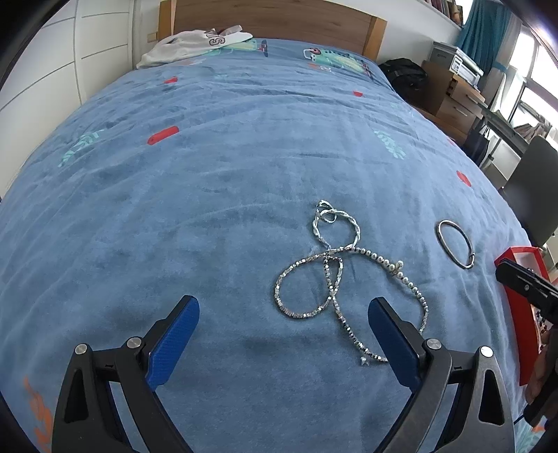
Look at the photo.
Operator: what's the real distance the point at (358,349) to the point at (366,392)
Tell me briefly.
Robot: Best guess: 0.032 m.
Operator: what's the real distance the point at (418,260) to the point at (123,191)
Tell me briefly.
Robot: Best guess: 0.284 m.
Operator: what's the real distance the point at (269,130) to the point at (467,260)
Tell me briefly.
Robot: Best guess: 0.296 m.
Operator: Need depth of the point at (358,349) from the camera. Tell me briefly.
Robot: Roughly 0.119 m.
Operator: depth of the point at (123,191)
Tell me briefly.
Robot: That's 0.161 m.
Operator: What's the depth of the point at (467,260) in this frame? Tell me briefly.
Robot: It's 0.183 m away.
Operator: What's the range from the camera to the point at (366,392)? Tell me briefly.
Robot: Roughly 0.102 m.
